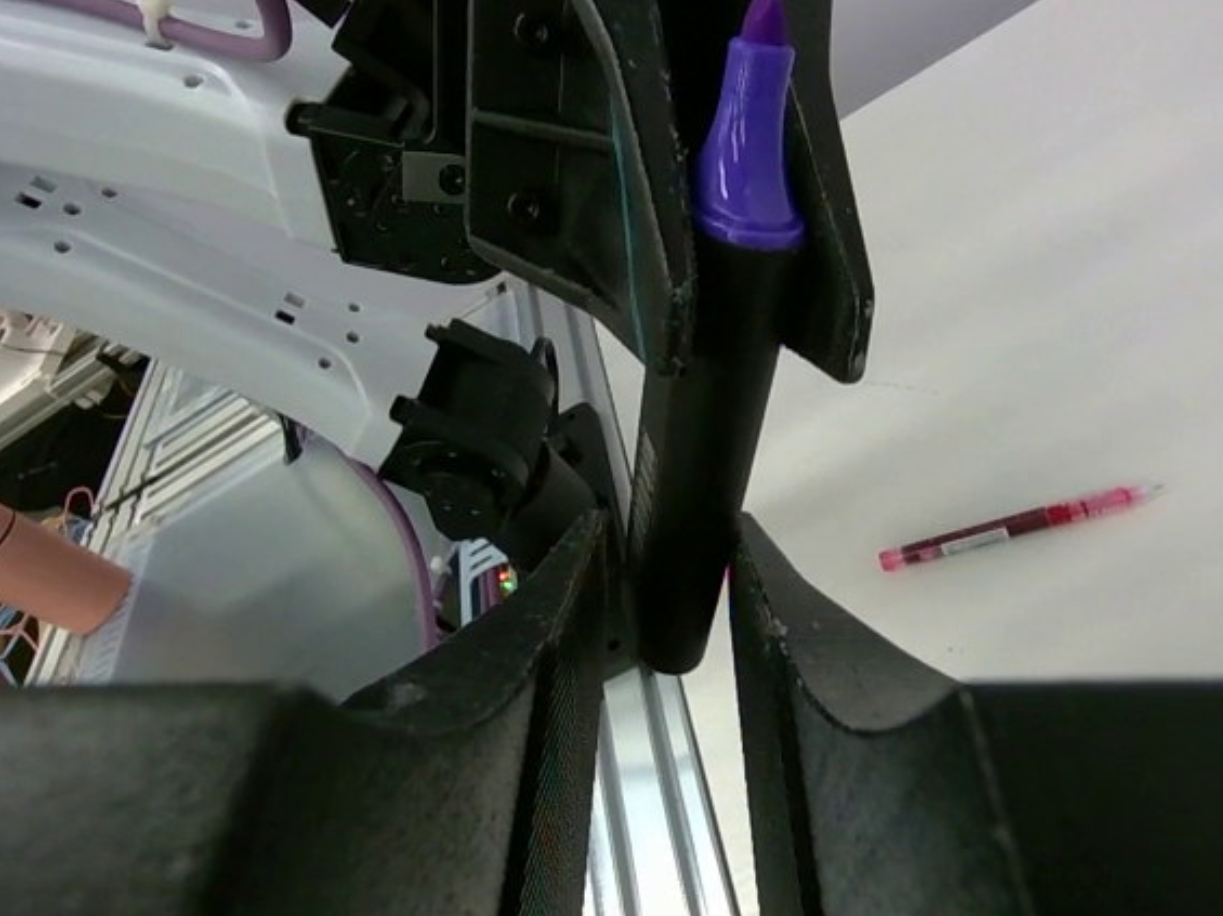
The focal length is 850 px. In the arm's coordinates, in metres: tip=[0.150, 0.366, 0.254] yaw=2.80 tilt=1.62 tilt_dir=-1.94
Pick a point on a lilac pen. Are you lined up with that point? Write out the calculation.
Lilac pen: pixel (704, 416)
Going straight down, the gripper lands at: (972, 883)
Gap right in the image ≈ 0.023 m (as if seen from straight overhead; perspective puts the point's pixel left of the landing spot)
Gap up in the image ≈ -0.009 m (as if seen from straight overhead; perspective puts the point's pixel above the landing spot)
Image right, in the arm's axes = (cos(yaw), sin(yaw)) = (cos(2.80), sin(2.80)) = (-0.942, 0.335)
Image up, in the arm's axes = (-sin(yaw), cos(yaw)) = (-0.335, -0.942)
Move = gap right × image right + gap up × image up = 0.023 × (-0.942, 0.335) + (-0.009) × (-0.335, -0.942) = (-0.019, 0.016) m
Goal = tip + move = (0.150, 0.366) + (-0.019, 0.016) = (0.131, 0.382) m
Length of the move = √((-0.019)² + 0.016²) = 0.025 m
Lined up (within 0.02 m)? 0.025 ≥ 0.02, so no
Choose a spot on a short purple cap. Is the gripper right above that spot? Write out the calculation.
Short purple cap: pixel (747, 208)
Going straight down, the gripper lands at: (972, 883)
Gap right in the image ≈ 0.040 m (as if seen from straight overhead; perspective puts the point's pixel left of the landing spot)
Gap up in the image ≈ -0.003 m
Image right, in the arm's axes = (cos(yaw), sin(yaw)) = (cos(2.80), sin(2.80)) = (-0.942, 0.335)
Image up, in the arm's axes = (-sin(yaw), cos(yaw)) = (-0.335, -0.942)
Move = gap right × image right + gap up × image up = 0.040 × (-0.942, 0.335) + (-0.003) × (-0.335, -0.942) = (-0.037, 0.016) m
Goal = tip + move = (0.150, 0.366) + (-0.037, 0.016) = (0.113, 0.382) m
Length of the move = √((-0.037)² + 0.016²) = 0.040 m
Lined up (within 0.02 m)? 0.040 ≥ 0.02, so no
